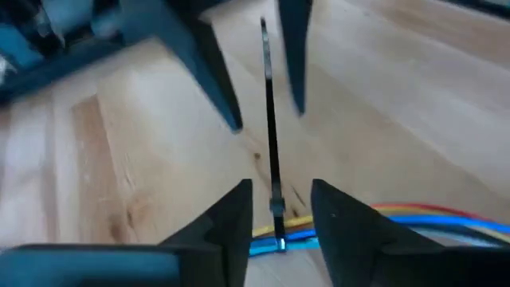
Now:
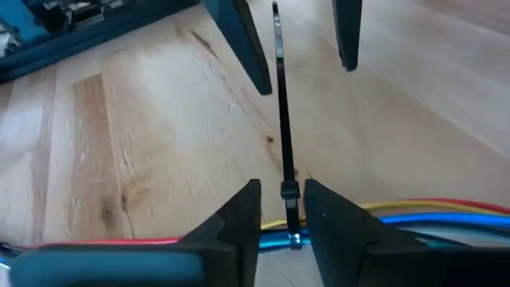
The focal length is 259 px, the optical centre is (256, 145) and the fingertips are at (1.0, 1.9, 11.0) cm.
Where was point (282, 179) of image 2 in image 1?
[270, 194]
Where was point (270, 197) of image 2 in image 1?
[260, 208]
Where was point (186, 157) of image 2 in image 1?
[183, 175]
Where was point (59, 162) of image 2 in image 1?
[65, 183]
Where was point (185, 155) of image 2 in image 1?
[182, 173]
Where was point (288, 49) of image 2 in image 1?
[275, 68]
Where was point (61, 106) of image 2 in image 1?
[62, 129]
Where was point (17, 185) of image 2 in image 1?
[28, 207]
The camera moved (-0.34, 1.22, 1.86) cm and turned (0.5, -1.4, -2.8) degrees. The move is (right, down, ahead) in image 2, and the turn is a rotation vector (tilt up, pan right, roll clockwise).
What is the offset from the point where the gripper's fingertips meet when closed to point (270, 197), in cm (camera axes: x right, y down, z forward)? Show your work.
Match in image 1: (260, 208)
Lens distortion: small
Corrected for the turn = (260, 208) rotated by (-0.5, 1.4, 2.8) degrees = (263, 211)
Parallax in y = 211 - 197 = 14 px
Pixels from centre = 211 - 145 = 66 px
Depth = (focal length * move down - pixels from centre * move ahead) / parallax = (259 * 1.22 - 66 * 1.86) / 14 = (315.98 - 122.76) / 14 = 193.22 / 14 = 13.8 cm
Right of the camera = (x - centre x) * depth / focal length = (270 - 256) * 13.8 / 259 = 0.7 cm
Down from the camera = (y - centre y) * depth / focal length = (197 - 145) * 13.8 / 259 = 2.8 cm
Offset = (right, down, depth) - fingertips = (0.7, 2.8, 13.8) - (1.0, 1.9, 11.0) = (-0.3, 0.9, 2.8) cm
Would closing now pinch that exact spot? no
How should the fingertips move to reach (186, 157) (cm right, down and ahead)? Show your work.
Match in image 1: (183, 175)
Lens distortion: small
Corrected for the turn = (183, 175) rotated by (-0.5, 1.4, 2.8) degrees = (188, 174)
Parallax in y = 174 - 157 = 17 px
Pixels from centre = 174 - 145 = 29 px
Depth = (focal length * move down - pixels from centre * move ahead) / parallax = (259 * 1.22 - 29 * 1.86) / 17 = (315.98 - 53.94) / 17 = 262.04 / 17 = 15.4 cm
Right of the camera = (x - centre x) * depth / focal length = (186 - 256) * 15.4 / 259 = -4.2 cm
Down from the camera = (y - centre y) * depth / focal length = (157 - 145) * 15.4 / 259 = 0.7 cm
Offset = (right, down, depth) - fingertips = (-4.2, 0.7, 15.4) - (1.0, 1.9, 11.0) = (-5.2, -1.2, 4.4) cm
Would closing now pinch that exact spot? no
